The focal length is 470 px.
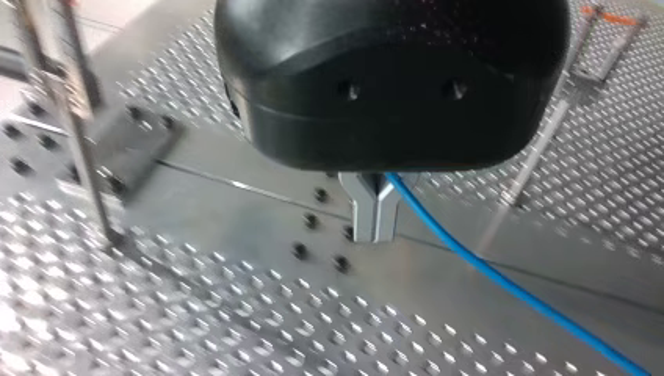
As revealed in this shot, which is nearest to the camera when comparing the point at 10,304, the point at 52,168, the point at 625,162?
the point at 10,304

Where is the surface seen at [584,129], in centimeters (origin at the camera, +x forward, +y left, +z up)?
(51.5, -26.8, 7.5)

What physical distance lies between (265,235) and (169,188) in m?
0.08

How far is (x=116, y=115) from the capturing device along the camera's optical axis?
0.41 m

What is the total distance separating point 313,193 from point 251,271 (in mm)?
89

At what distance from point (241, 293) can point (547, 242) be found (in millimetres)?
245

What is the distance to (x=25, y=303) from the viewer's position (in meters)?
0.28

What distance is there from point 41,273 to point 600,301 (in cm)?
38.1

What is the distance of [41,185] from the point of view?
1.118ft

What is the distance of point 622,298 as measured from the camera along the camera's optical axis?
357mm

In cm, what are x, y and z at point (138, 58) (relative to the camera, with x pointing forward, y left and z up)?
(46.8, 19.3, 13.7)

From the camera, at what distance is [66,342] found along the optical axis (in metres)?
0.27

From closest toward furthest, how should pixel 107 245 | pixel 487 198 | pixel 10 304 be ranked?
pixel 10 304
pixel 107 245
pixel 487 198

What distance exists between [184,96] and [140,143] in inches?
3.09

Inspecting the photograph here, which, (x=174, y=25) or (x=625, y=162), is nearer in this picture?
(x=625, y=162)

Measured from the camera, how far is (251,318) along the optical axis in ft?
0.97

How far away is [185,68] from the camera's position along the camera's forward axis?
470mm

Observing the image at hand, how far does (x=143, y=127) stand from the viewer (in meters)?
0.40

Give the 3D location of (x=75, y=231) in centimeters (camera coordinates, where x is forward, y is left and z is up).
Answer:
(32.0, 17.4, -2.2)

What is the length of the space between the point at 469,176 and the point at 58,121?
35.0cm

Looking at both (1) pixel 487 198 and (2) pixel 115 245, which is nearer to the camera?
(2) pixel 115 245

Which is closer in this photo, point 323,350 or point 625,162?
point 323,350

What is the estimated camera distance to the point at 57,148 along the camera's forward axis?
0.37m
